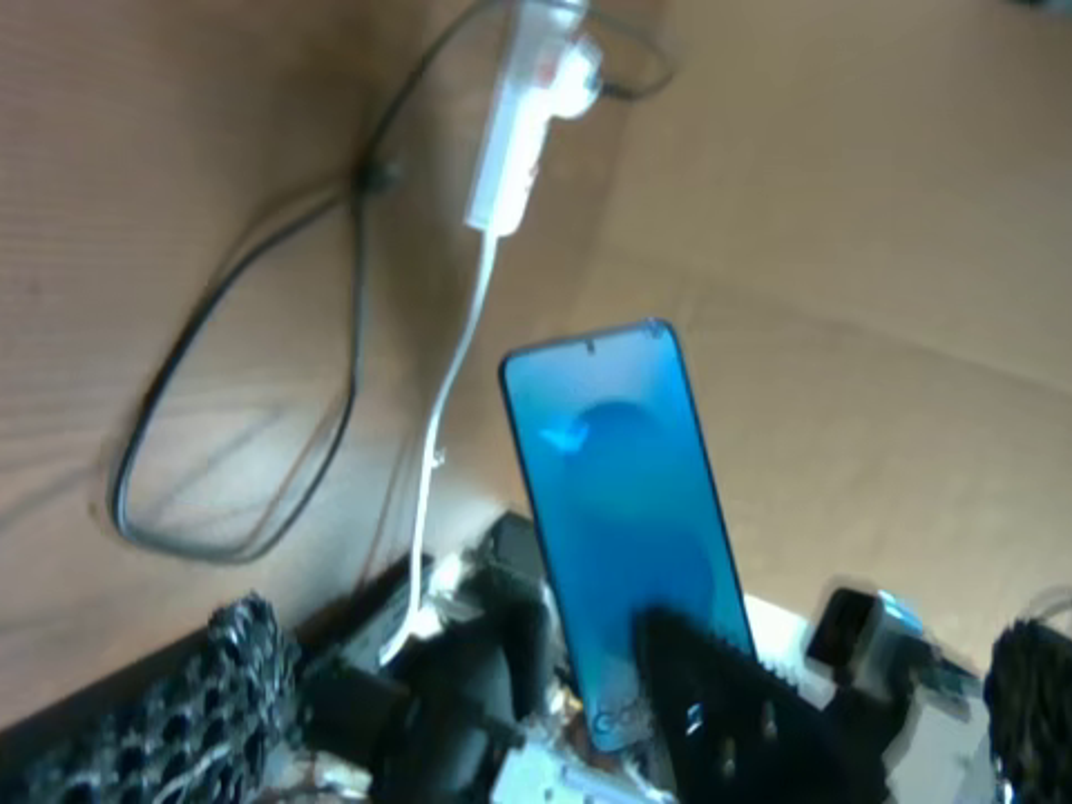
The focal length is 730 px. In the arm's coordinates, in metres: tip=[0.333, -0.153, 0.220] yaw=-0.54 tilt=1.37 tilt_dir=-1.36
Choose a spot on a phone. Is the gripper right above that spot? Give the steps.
Phone: pixel (604, 423)
Going straight down, the gripper lands: left of the image
Error right in the image: about 0.074 m
Error up in the image: about -0.169 m
Image right, in the arm's axes = (cos(yaw), sin(yaw)) = (cos(-0.54), sin(-0.54)) = (0.858, -0.514)
Image up, in the arm's axes = (-sin(yaw), cos(yaw)) = (0.514, 0.858)
Move = error right * image right + error up * image up = 0.074 * (0.858, -0.514) + (-0.169) * (0.514, 0.858) = (-0.023, -0.183) m
Target = tip + move = (0.333, -0.153) + (-0.023, -0.183) = (0.310, -0.336) m
Distance to move = sqrt((-0.023)^2 + (-0.183)^2) = 0.184 m
Lined up (within 0.02 m)? 0.184 >= 0.02, so no
